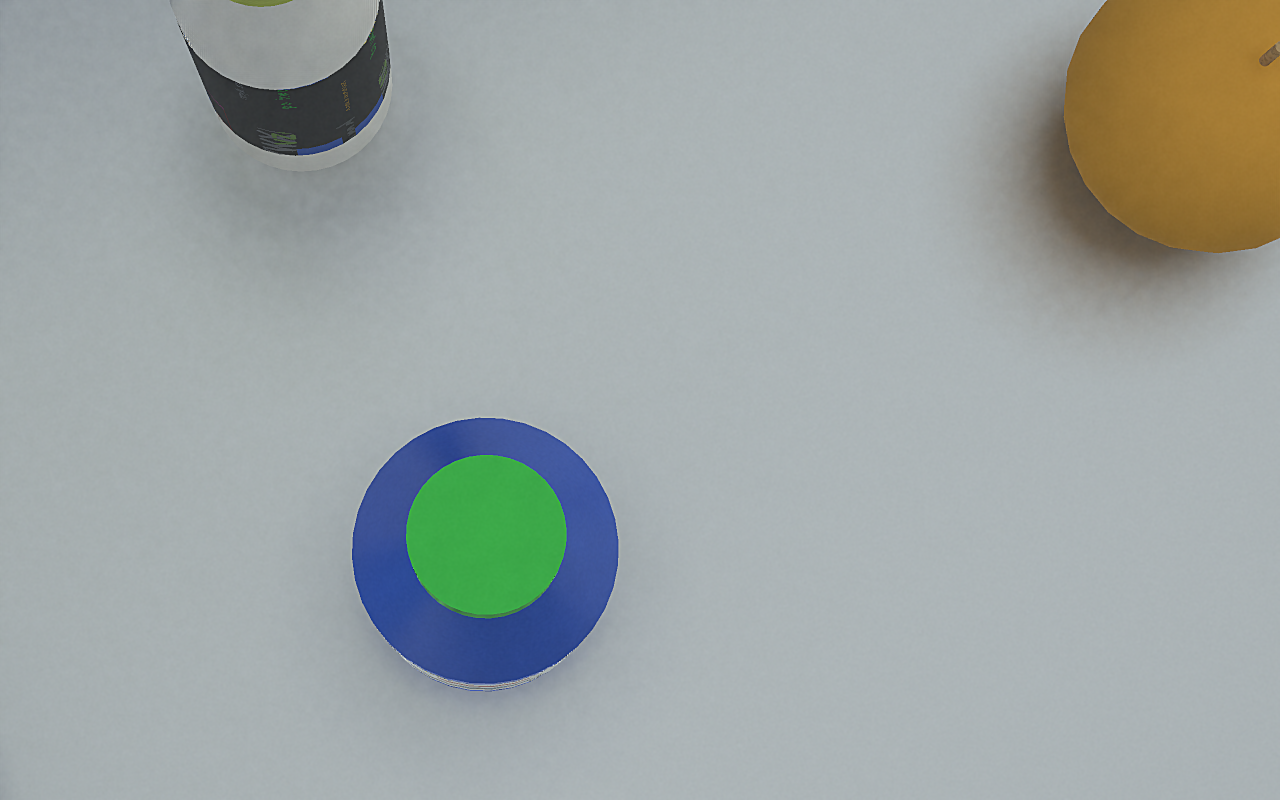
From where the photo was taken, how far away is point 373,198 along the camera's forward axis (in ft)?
1.75

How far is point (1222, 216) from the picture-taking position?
1.637ft

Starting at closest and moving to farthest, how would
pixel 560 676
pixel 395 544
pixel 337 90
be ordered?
pixel 395 544
pixel 337 90
pixel 560 676

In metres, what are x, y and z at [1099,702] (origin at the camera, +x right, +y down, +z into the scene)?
(0.109, 0.072, 0.528)

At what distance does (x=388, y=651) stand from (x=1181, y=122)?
21.7 centimetres

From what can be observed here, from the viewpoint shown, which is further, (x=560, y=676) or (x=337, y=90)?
(x=560, y=676)

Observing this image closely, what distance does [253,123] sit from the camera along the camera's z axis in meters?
0.50

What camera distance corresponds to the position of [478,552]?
41.4 cm

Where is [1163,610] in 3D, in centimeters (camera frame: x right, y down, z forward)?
(12.6, 5.1, 53.3)

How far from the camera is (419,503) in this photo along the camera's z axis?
1.360 ft

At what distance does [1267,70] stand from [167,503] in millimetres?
269

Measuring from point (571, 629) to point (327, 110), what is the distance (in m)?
0.13

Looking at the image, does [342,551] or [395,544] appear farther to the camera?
[342,551]

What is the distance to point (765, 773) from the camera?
52.0 centimetres

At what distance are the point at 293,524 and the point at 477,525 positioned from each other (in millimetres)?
118

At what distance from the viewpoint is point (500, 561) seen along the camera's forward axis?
16.30 inches

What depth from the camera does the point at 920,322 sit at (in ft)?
1.77

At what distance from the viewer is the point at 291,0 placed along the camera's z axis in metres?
0.43

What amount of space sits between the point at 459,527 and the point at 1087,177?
188 mm

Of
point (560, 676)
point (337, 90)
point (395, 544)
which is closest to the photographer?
point (395, 544)

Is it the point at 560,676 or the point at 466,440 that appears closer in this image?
the point at 466,440

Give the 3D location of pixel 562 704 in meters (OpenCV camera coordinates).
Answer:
(-0.018, 0.071, 0.519)

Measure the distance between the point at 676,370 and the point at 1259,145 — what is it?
0.472ft
